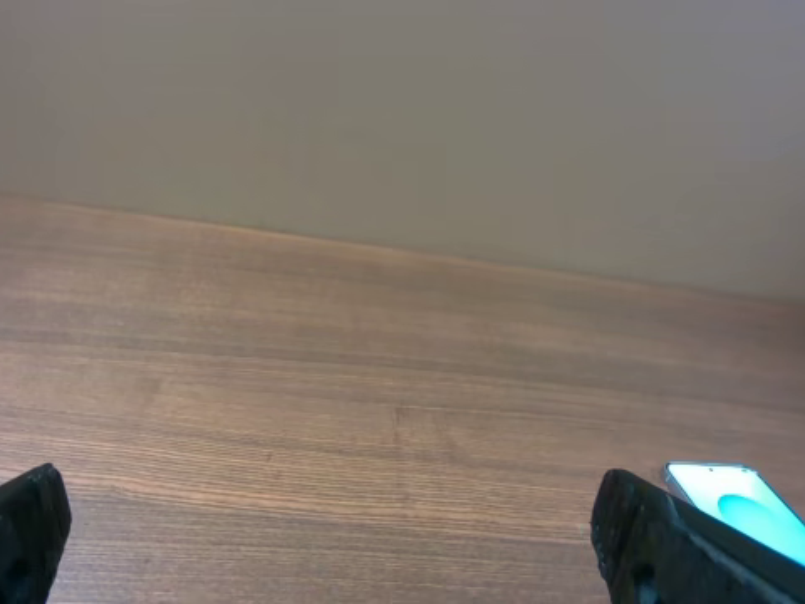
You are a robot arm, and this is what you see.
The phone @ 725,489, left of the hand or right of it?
right
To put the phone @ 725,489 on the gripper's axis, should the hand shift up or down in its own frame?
down
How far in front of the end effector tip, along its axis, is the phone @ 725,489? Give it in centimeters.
approx. 19.2 cm
